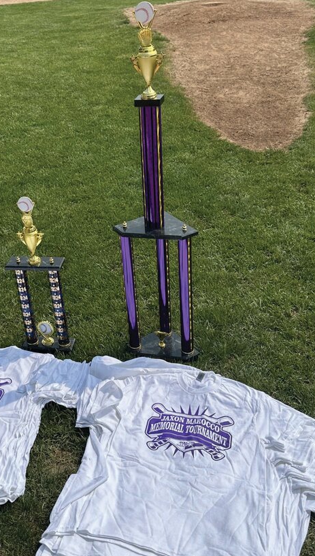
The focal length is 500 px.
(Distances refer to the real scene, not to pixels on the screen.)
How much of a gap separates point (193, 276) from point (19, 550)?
254cm

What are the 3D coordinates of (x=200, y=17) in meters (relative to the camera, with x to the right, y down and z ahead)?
(1.06, -6.41, 12.26)

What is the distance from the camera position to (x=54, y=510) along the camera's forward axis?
259cm

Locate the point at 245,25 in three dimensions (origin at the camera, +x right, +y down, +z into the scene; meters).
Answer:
(2.10, -5.98, 11.81)

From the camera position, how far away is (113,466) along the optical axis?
2.78 metres

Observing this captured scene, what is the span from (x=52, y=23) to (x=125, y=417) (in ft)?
43.7

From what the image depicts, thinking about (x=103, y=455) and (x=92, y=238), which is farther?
(x=92, y=238)

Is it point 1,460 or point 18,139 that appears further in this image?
point 18,139

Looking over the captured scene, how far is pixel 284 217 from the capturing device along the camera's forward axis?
5183 millimetres

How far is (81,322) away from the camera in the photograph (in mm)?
3926

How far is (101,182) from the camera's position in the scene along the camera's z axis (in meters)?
6.03

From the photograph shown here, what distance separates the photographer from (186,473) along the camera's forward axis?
9.00 ft

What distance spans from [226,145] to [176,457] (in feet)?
16.2

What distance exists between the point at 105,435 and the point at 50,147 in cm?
501

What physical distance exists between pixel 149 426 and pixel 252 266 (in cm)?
203

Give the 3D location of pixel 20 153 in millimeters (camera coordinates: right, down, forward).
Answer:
(-1880, -1699, 6823)

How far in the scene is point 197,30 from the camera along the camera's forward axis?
11614 millimetres

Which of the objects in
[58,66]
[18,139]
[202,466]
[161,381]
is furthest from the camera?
[58,66]

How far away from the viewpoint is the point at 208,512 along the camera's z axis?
2560mm

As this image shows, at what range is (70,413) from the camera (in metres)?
3.21

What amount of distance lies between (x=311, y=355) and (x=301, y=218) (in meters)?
2.02

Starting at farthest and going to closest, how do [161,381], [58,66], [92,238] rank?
[58,66] > [92,238] > [161,381]

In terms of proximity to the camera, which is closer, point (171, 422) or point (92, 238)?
point (171, 422)
